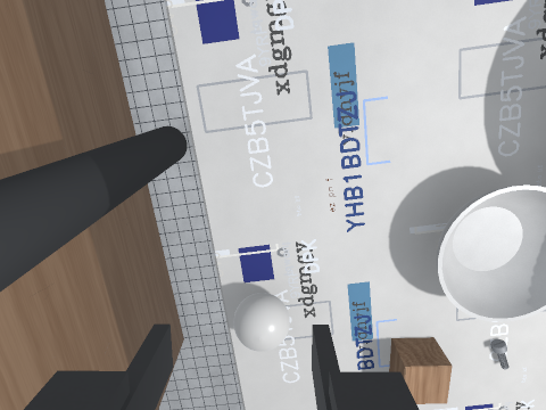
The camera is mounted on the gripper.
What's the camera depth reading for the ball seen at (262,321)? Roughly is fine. ~266 millimeters.
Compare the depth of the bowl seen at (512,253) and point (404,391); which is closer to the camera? Point (404,391).
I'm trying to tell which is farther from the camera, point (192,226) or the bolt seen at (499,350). Point (192,226).
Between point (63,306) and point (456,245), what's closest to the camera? Point (456,245).
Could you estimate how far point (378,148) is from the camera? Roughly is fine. ~270 millimeters.
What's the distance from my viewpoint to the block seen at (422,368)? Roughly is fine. ~282 millimeters.
